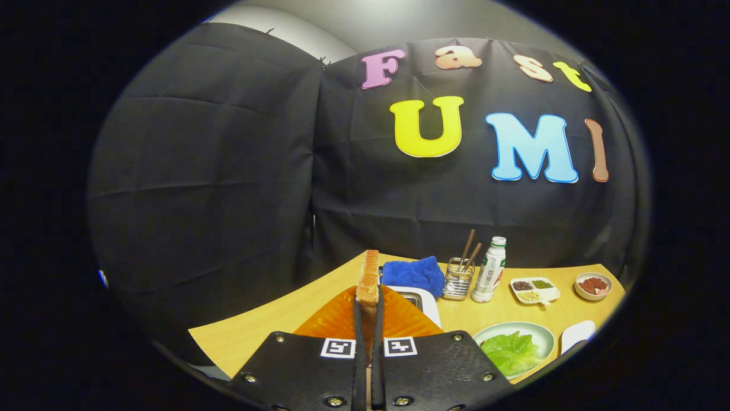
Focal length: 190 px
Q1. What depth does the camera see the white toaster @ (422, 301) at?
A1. roughly 20.9 cm

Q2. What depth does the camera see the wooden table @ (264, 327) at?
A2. roughly 28.1 cm

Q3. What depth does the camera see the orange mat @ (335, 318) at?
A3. roughly 9.0 cm

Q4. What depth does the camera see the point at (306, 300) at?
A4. roughly 40.9 cm

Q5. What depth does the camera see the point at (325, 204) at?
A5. roughly 99.1 cm

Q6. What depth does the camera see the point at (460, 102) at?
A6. roughly 61.0 cm

